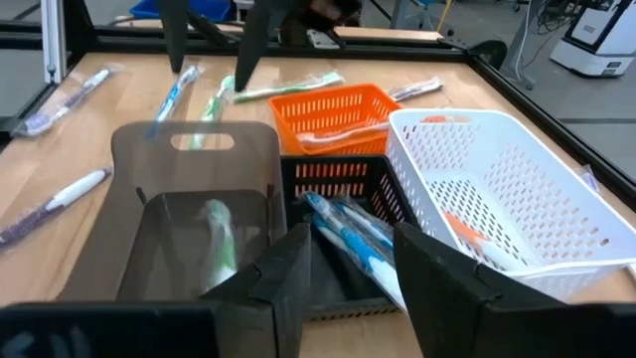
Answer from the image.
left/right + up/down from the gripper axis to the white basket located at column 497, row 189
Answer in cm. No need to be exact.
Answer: right by 19 cm; down by 8 cm
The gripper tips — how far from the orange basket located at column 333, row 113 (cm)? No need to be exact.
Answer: 34 cm
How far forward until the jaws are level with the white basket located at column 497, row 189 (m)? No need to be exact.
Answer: 0.24 m
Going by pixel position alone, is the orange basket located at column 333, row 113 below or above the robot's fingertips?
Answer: above
